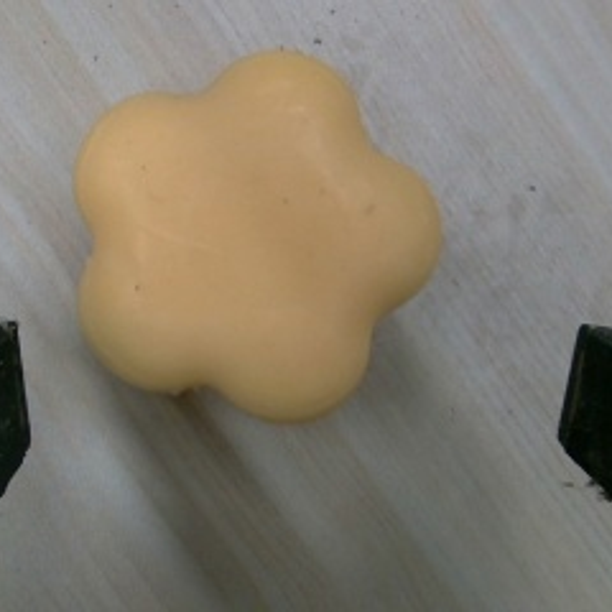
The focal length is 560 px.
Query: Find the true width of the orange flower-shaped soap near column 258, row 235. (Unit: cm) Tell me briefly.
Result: Edge to edge, the orange flower-shaped soap near column 258, row 235 spans 5.7 centimetres.
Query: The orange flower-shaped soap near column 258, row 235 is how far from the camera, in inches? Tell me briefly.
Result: The orange flower-shaped soap near column 258, row 235 is at a depth of 3.5 inches.
